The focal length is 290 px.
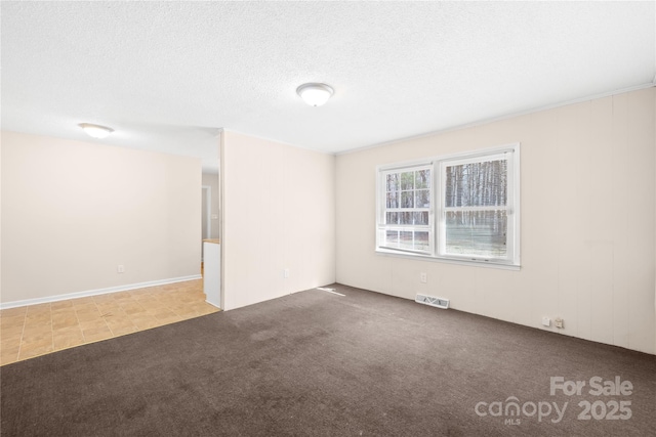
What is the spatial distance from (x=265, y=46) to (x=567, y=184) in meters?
3.29

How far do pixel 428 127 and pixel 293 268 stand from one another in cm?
302

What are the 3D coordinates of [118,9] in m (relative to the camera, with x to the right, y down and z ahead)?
(-1.24, -1.24, 1.70)

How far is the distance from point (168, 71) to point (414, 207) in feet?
11.5

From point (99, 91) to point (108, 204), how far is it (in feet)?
9.25

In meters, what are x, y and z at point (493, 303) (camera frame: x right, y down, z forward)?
(2.06, 1.06, 3.56)

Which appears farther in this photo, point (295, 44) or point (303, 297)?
point (303, 297)

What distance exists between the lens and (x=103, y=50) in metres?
2.10

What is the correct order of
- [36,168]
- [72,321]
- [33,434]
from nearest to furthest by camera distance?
[33,434] → [72,321] → [36,168]

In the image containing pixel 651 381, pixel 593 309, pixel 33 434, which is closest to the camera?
pixel 33 434

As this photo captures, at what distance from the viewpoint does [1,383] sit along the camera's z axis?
218 centimetres

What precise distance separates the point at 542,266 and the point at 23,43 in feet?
16.4

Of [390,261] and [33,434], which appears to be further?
[390,261]

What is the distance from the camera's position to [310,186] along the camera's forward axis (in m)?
5.11

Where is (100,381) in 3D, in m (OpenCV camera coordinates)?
(-1.77, 1.27, 2.24)

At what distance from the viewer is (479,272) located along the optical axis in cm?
369

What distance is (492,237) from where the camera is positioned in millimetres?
3619

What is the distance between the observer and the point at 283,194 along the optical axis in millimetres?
4711

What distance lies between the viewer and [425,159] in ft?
13.8

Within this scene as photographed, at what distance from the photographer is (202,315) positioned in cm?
375

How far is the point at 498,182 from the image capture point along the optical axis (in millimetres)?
3570

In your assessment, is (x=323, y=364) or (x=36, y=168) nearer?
(x=323, y=364)

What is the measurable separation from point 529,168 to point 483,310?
182cm
